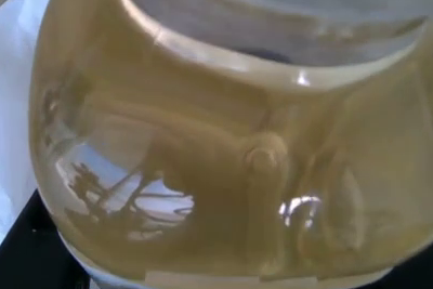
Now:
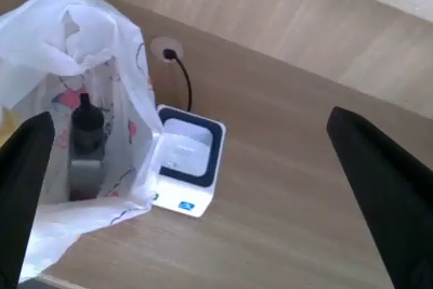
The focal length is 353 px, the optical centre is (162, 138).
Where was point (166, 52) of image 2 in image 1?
out of view
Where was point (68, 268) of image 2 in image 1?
out of view
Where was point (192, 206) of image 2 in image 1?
out of view
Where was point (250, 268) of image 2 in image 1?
out of view
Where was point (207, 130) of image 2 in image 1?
out of view
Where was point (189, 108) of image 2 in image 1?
out of view
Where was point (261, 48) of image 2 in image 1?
out of view
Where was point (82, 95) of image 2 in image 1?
out of view
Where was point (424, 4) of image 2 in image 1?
out of view
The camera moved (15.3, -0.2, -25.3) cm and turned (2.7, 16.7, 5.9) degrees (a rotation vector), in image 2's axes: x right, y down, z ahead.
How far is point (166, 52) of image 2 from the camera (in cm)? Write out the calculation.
In image 1: out of view, so can't triangulate
Depth by eye ≈ 58.4 cm
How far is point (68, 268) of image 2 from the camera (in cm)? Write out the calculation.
In image 1: out of view, so can't triangulate
Depth by eye ≈ 38.3 cm
